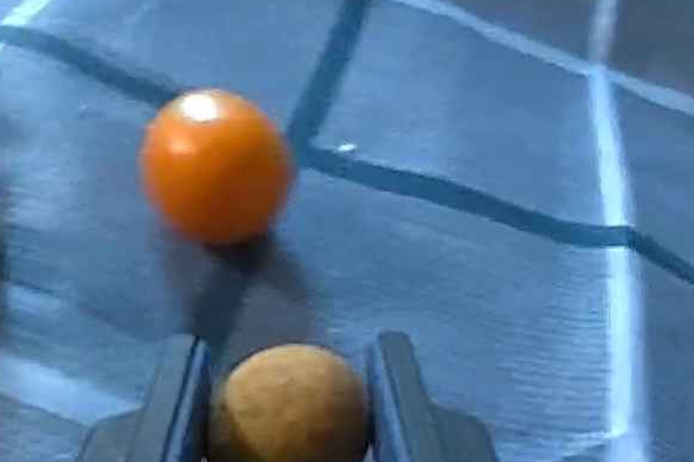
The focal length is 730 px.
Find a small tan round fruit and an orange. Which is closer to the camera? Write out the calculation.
Small tan round fruit: at (289, 427), depth ≈ 10.2 cm
Orange: at (217, 165), depth ≈ 16.8 cm
Compare the depths: 10.2 < 16.8
Answer: small tan round fruit
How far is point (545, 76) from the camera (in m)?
0.27
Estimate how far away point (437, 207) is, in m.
0.20
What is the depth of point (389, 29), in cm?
27.0
